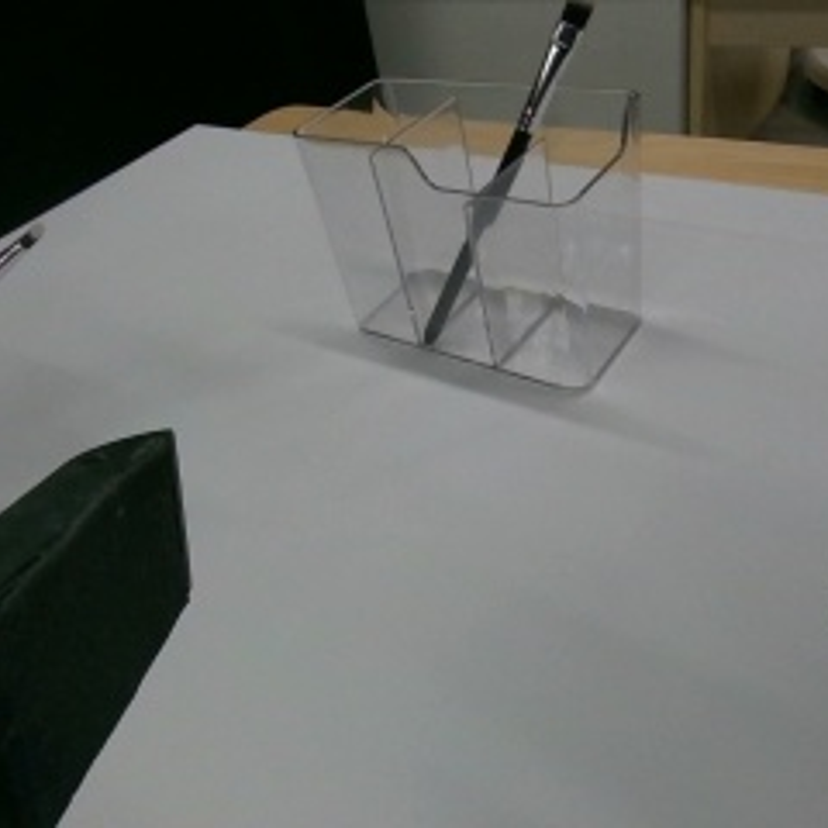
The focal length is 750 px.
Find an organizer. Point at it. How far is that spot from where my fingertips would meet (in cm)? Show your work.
Where the fingertips would meet: at (505, 471), depth ≈ 11.2 cm
Organizer: at (419, 201), depth ≈ 28.5 cm
Forward = object depth - fingertip depth = 28.5 - 11.2 = 17.3 cm
Right of the fingertips ≈ -1.9 cm
Down from the fingertips ≈ -9.0 cm
Distance = √(forward² + right² + down²) = √(17.3² + (-1.9)² + (-9.0)²) = 19.6 cm
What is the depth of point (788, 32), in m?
1.283
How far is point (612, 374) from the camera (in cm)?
31.1
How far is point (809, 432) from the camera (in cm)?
26.8
